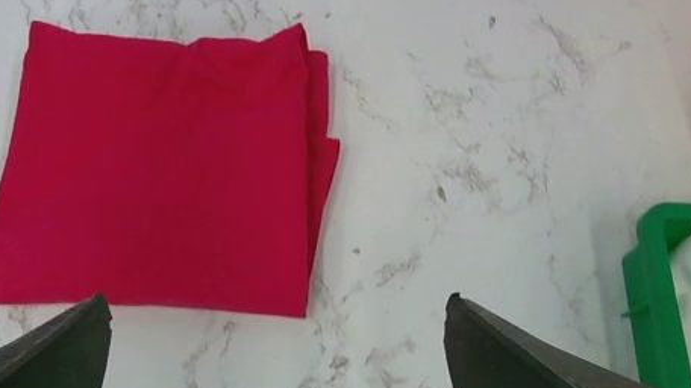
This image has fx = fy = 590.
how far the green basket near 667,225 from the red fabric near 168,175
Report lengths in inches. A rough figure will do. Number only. 13
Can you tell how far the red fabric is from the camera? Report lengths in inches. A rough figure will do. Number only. 17
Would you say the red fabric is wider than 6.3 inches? Yep
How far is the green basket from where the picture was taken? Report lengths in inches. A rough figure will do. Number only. 15
